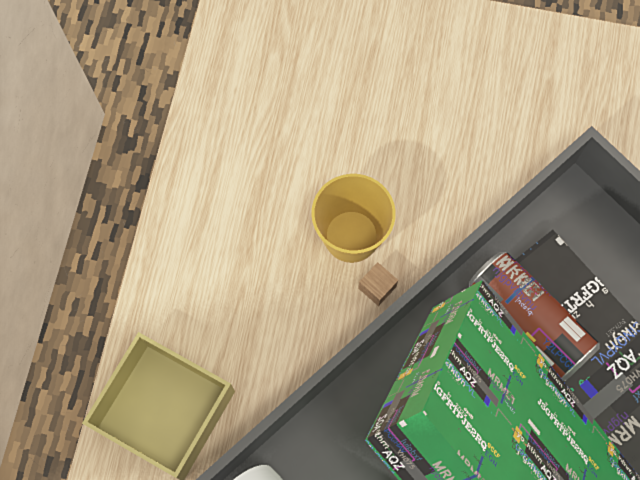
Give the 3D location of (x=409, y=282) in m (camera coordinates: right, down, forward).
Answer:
(0.095, 0.045, 1.058)

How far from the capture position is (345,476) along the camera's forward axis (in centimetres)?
99.5

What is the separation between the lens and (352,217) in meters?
1.075

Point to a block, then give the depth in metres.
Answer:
[378,284], 1.027 metres

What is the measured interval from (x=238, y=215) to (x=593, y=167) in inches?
15.17

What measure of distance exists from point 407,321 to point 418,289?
7.4 cm

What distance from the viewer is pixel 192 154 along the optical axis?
1102mm

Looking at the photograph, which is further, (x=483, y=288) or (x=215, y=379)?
(x=215, y=379)

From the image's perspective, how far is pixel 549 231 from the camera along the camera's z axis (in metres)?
1.071

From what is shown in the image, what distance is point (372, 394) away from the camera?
3.345 feet

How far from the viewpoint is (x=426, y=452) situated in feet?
2.357

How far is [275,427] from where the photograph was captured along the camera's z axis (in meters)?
0.977

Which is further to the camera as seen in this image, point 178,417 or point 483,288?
point 178,417

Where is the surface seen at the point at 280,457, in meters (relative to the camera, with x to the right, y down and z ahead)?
(-0.040, 0.219, 1.001)

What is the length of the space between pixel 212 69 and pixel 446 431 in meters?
0.576

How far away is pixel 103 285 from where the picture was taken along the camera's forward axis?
66.37 inches

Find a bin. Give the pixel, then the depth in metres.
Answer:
(160, 406), 1.017 metres

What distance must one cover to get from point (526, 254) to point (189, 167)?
376 mm

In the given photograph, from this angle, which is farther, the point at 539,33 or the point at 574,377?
the point at 539,33
